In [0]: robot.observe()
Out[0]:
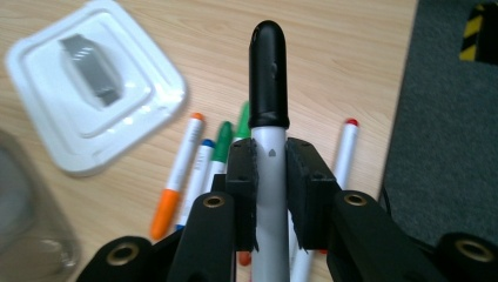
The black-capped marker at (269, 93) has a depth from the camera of 107 millimeters.
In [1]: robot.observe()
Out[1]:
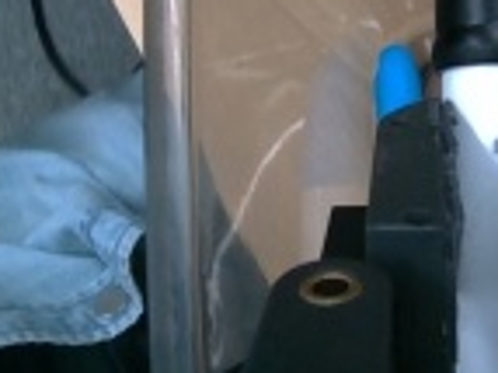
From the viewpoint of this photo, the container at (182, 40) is 162 millimeters away.
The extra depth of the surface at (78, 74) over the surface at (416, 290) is 1022 millimeters.
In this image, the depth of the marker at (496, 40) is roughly 101 millimeters.
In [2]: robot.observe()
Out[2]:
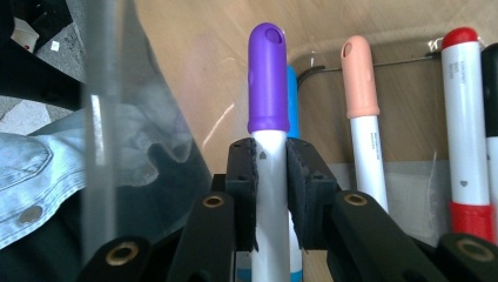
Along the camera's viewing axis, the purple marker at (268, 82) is 107 millimeters out.
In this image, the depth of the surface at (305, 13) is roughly 172 millimeters.
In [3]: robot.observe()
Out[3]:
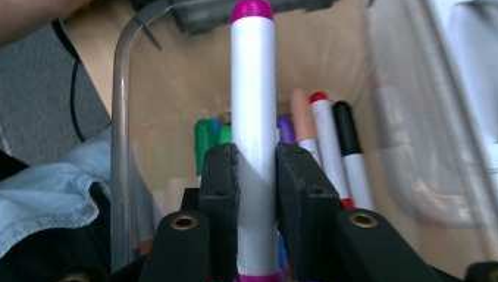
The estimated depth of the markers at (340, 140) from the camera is 254 millimeters.
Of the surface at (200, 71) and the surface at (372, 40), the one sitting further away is the surface at (200, 71).
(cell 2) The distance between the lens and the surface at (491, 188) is 126 millimeters.
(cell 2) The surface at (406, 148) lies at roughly 152 millimeters from the camera.
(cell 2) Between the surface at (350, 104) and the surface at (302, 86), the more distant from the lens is the surface at (302, 86).
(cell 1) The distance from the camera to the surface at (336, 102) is 277 millimeters.
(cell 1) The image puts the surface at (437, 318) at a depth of 75 millimeters.
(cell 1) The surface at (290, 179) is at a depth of 280 millimeters.
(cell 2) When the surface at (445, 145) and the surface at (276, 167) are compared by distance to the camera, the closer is the surface at (276, 167).
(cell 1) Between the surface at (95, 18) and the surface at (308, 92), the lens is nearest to the surface at (308, 92).
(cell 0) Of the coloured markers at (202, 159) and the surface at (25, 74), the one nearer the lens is the coloured markers at (202, 159).
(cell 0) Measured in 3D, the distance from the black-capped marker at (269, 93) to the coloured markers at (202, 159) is 166 millimeters.
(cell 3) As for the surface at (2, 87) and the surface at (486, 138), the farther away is the surface at (2, 87).
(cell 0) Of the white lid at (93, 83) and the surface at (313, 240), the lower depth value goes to the surface at (313, 240).
